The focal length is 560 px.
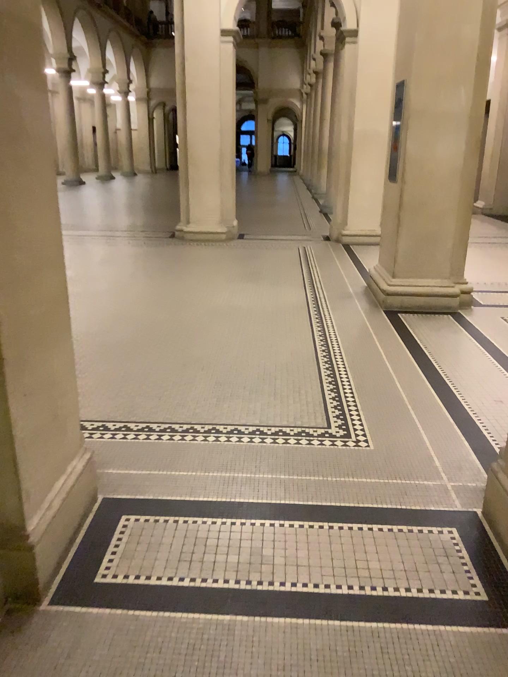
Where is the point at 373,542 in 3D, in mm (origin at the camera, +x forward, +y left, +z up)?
(2199, -470, -827)

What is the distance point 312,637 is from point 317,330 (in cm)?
306

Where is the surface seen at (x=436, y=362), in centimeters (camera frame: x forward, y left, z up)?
(406, -133, -23)

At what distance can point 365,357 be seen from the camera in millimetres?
4121

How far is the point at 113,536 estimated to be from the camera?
2207 millimetres

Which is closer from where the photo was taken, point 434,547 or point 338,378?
point 434,547

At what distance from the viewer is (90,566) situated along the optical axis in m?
2.06

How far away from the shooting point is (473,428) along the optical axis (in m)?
3.09

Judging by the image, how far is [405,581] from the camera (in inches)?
78.7

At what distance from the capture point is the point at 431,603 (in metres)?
1.90

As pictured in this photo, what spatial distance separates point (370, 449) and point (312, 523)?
28.0 inches

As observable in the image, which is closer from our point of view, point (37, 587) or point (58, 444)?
point (37, 587)

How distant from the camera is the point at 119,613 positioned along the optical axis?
6.05 feet

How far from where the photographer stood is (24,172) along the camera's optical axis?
5.73 ft

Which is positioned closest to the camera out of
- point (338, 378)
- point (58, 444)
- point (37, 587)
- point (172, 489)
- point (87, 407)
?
point (37, 587)

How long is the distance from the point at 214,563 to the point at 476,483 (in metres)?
1.27

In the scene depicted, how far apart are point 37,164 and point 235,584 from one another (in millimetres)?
1580

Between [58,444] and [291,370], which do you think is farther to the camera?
[291,370]

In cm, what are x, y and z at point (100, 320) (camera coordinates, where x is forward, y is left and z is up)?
(489, 133, 10)

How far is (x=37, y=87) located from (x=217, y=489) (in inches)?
68.8

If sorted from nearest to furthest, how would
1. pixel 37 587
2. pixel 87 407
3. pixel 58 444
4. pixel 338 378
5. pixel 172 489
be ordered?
pixel 37 587, pixel 58 444, pixel 172 489, pixel 87 407, pixel 338 378

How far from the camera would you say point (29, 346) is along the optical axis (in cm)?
183

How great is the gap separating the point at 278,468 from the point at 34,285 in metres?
1.45
